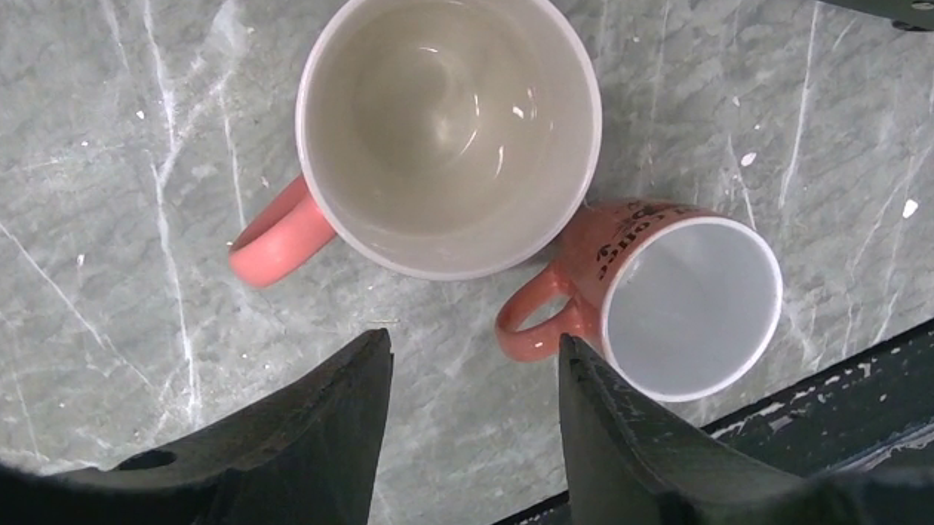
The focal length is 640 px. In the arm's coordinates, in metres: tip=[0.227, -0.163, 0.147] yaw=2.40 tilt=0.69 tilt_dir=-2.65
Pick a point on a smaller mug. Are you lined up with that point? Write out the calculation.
Smaller mug: pixel (664, 272)
Spot straight below the gripper: (403, 237)
Offset right in the image ~ 0.114 m
Offset up in the image ~ -0.015 m
Image right, in the arm's axes = (cos(yaw), sin(yaw)) = (cos(2.40), sin(2.40)) = (-0.737, 0.675)
Image up, in the arm's axes = (-sin(yaw), cos(yaw)) = (-0.675, -0.737)
Move = offset right * image right + offset up * image up = 0.114 * (-0.737, 0.675) + (-0.015) * (-0.675, -0.737) = (-0.074, 0.088) m
New position = tip + move = (0.227, -0.163) + (-0.074, 0.088) = (0.153, -0.075) m
Length of the move = sqrt((-0.074)**2 + 0.088**2) = 0.115 m
Lined up (within 0.02 m)? 0.115 >= 0.02, so no
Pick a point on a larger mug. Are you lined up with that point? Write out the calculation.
Larger mug: pixel (451, 98)
Spot straight below the gripper: (403, 237)
Offset right in the image ~ 0.020 m
Offset up in the image ~ 0.059 m
Image right, in the arm's axes = (cos(yaw), sin(yaw)) = (cos(2.40), sin(2.40)) = (-0.737, 0.675)
Image up, in the arm's axes = (-sin(yaw), cos(yaw)) = (-0.675, -0.737)
Move = offset right * image right + offset up * image up = 0.020 * (-0.737, 0.675) + 0.059 * (-0.675, -0.737) = (-0.055, -0.030) m
New position = tip + move = (0.227, -0.163) + (-0.055, -0.030) = (0.172, -0.193) m
Length of the move = sqrt((-0.055)**2 + (-0.030)**2) = 0.063 m
Lined up (within 0.02 m)? 0.063 >= 0.02, so no
